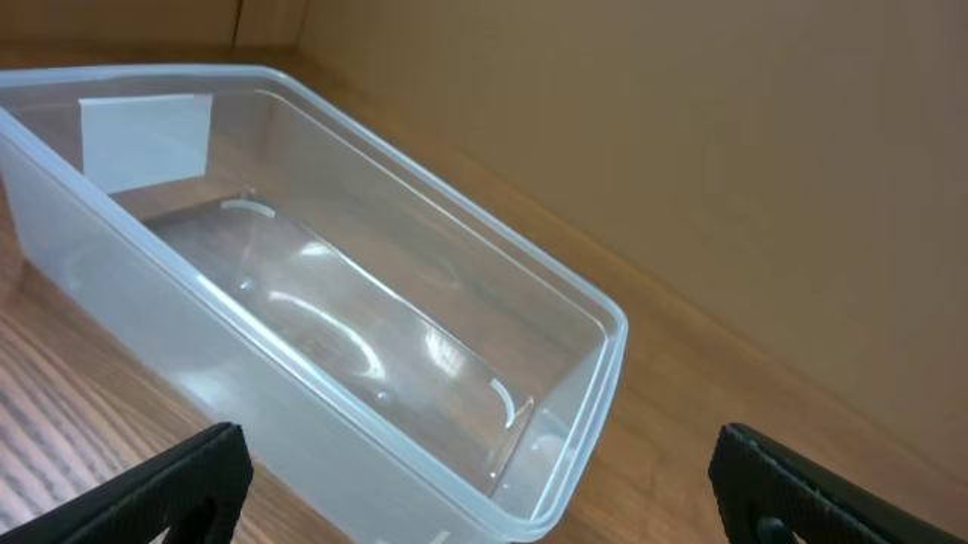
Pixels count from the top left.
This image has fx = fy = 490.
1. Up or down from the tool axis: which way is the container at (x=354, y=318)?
down
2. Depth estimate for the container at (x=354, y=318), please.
roughly 34.8cm
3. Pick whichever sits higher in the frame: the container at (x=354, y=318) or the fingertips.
the container at (x=354, y=318)
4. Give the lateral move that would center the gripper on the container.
9.2cm left
